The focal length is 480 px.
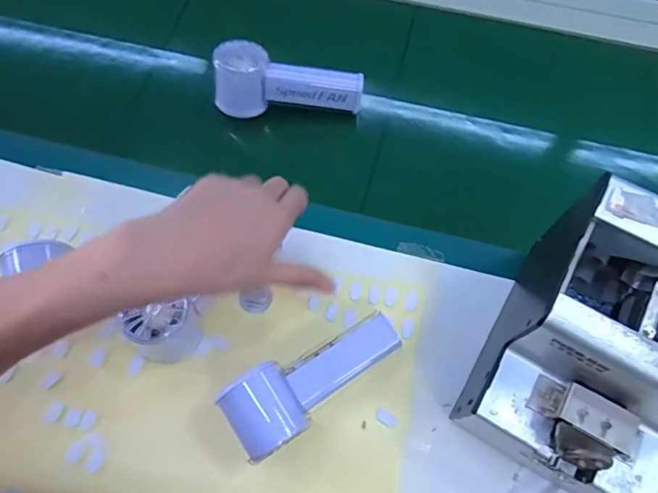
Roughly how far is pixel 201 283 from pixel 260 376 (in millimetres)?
102

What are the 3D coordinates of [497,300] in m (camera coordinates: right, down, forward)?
(0.150, 0.048, 0.431)

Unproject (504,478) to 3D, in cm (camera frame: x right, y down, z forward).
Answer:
(14.0, 18.5, 38.5)

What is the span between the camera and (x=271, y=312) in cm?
43.4

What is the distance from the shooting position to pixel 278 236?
339 millimetres

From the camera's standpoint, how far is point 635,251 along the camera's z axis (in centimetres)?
32.5

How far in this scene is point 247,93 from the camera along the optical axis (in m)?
0.504

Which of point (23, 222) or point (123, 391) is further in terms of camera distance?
point (23, 222)

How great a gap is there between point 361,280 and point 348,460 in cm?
15.1

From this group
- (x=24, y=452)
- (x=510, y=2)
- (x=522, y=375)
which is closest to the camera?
(x=522, y=375)

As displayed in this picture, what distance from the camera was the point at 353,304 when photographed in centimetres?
43.6

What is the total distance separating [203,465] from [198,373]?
0.074m

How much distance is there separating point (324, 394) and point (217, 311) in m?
0.121

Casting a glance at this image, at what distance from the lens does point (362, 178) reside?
1.676ft

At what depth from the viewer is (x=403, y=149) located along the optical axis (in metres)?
0.512

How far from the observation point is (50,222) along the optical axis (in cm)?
46.6

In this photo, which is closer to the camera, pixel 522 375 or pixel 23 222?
pixel 522 375

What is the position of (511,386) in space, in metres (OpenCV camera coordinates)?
(0.127, 0.098, 0.336)

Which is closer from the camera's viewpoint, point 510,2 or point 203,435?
point 203,435

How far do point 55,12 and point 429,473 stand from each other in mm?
940

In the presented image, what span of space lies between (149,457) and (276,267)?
0.194 m

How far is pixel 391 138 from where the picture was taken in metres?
0.513

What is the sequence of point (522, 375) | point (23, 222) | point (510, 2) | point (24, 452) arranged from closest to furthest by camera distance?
point (522, 375), point (24, 452), point (23, 222), point (510, 2)
